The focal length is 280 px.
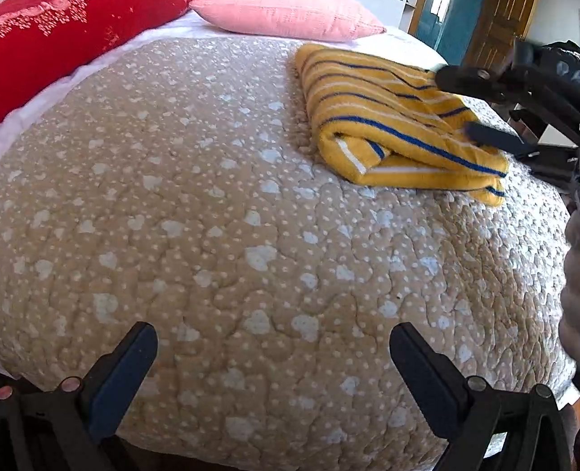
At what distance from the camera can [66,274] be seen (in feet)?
0.43

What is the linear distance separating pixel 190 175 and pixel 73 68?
0.46 m

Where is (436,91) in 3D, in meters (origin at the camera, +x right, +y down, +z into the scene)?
(0.158, -0.154, 0.236)

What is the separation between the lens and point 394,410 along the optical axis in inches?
4.91

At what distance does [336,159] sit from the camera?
19.5cm

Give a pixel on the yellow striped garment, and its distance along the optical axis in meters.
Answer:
[393,130], 0.187 meters

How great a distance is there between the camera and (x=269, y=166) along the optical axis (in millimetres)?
216

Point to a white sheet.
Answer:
(51,94)

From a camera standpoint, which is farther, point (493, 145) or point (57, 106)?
point (57, 106)

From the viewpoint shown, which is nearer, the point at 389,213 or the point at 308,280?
the point at 308,280

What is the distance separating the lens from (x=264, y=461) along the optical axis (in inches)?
4.14

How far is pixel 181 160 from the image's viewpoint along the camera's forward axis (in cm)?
21.0

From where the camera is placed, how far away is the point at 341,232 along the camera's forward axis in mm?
185

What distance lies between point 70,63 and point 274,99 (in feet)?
1.42

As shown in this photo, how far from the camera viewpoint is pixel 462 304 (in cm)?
16.5

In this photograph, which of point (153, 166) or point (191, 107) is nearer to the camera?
point (153, 166)

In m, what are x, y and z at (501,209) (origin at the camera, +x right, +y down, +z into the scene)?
(0.232, -0.030, 0.238)

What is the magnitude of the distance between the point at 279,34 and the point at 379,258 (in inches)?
22.96

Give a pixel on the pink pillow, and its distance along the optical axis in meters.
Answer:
(290,9), 0.438 meters

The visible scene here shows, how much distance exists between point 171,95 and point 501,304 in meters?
0.40
